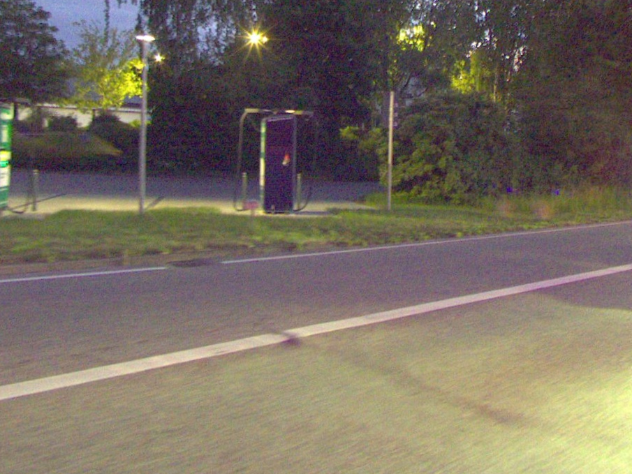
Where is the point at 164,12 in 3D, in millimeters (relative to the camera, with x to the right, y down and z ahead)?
(-7114, -10140, 31500)

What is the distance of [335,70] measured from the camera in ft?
125

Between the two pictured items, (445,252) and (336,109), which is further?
(336,109)

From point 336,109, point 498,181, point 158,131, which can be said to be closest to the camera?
point 498,181

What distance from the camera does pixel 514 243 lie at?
41.7 feet

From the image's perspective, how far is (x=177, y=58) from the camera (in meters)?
31.4

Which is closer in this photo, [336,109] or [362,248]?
[362,248]

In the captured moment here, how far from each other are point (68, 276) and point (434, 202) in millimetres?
13842

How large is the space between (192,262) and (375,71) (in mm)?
25773

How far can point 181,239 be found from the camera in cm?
1109

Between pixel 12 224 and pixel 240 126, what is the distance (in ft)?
68.7

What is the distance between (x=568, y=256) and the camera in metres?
11.1

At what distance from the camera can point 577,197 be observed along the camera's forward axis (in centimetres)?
2105

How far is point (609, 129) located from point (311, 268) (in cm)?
1852

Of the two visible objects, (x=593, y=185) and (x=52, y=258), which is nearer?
(x=52, y=258)

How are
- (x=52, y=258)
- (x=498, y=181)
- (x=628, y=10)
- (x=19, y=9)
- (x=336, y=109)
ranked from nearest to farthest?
(x=52, y=258), (x=498, y=181), (x=628, y=10), (x=336, y=109), (x=19, y=9)

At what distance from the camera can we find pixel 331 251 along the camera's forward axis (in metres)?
11.2

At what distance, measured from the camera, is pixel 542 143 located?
24.6 metres

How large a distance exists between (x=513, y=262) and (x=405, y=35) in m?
37.3

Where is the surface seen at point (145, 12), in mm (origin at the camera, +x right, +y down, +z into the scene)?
(-8402, -10605, 33096)

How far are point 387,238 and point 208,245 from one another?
3.50m

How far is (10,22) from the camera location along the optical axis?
41.3 m

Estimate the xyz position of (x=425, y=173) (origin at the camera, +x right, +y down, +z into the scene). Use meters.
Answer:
(3.34, -1.87, 21.14)
